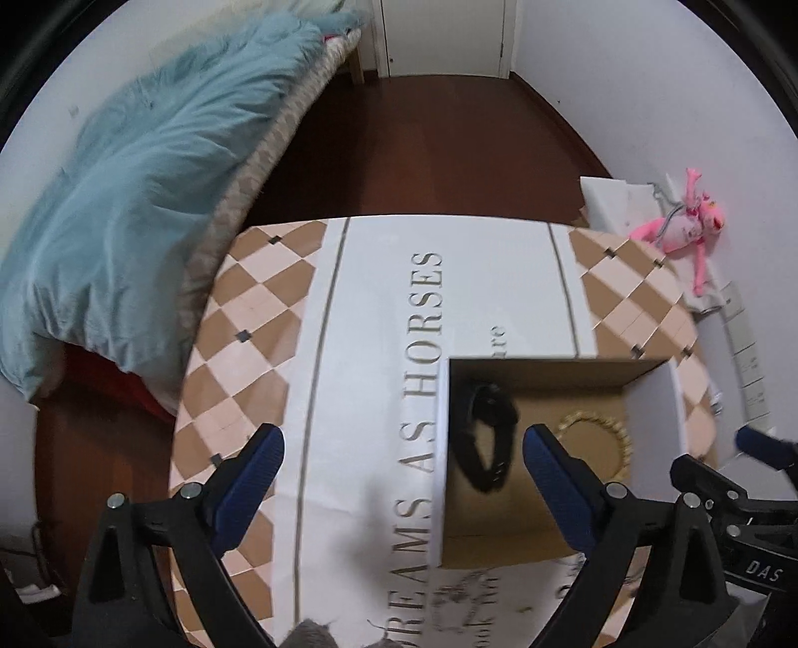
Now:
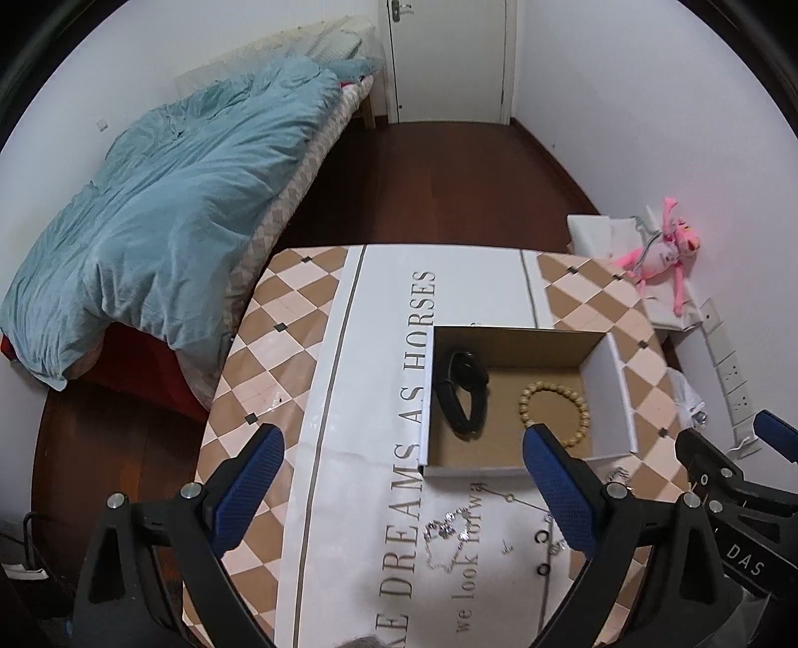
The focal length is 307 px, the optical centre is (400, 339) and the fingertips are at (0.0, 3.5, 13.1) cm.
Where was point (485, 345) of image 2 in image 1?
[516, 372]
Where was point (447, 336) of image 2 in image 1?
[465, 365]
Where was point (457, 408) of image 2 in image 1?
[478, 463]
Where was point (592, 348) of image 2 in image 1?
[645, 373]
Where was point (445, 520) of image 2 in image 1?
[457, 585]
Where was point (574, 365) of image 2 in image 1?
[618, 385]
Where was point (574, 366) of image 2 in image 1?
[617, 386]
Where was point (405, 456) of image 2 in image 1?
[409, 514]
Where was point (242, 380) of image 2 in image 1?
[204, 408]
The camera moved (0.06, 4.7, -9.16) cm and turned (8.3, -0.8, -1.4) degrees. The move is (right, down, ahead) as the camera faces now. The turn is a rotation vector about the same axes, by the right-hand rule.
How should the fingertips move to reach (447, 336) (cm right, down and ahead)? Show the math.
Same point in image 1: (465, 365)
Lens distortion: small
With the camera's turn undone = (465, 365) rotated by (-8.3, 0.8, 1.4) degrees = (470, 413)
Shift in y = 413 − 336 = 77 px
Pixels from centre = 413 − 339 = 74 px
Depth = (focal length × move down − pixels from centre × move ahead) ÷ shift = (307 × 4.7 − 74 × (-9.16)) ÷ 77 = (1442.9 − (-677.84)) ÷ 77 = 2120.74 ÷ 77 = 27.5 cm
Right of the camera = (x − centre x) × depth ÷ focal length = (447 − 400) × 27.5 ÷ 307 = 4.2 cm
Down from the camera = (y − centre y) × depth ÷ focal length = (336 − 339) × 27.5 ÷ 307 = -0.3 cm
From the fingertips = (right, down, depth) − fingertips = (4.2, -0.3, 27.5) − (0.0, 3.5, 13.1) = (4.2, -3.8, 14.4) cm
Would closing now pinch that exact spot? no
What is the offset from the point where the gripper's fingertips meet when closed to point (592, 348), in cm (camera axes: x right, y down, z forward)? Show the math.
Same point in image 1: (645, 373)
Lens distortion: too large to triangulate
Estimated depth ≈ 26.7 cm
Right of the camera ≈ 19.5 cm
Down from the camera ≈ 1.0 cm
From the fingertips = (right, down, depth) − fingertips = (19.5, 1.0, 26.7) − (0.0, 3.5, 13.1) = (19.5, -2.5, 13.6) cm
Would closing now pinch that exact spot? no
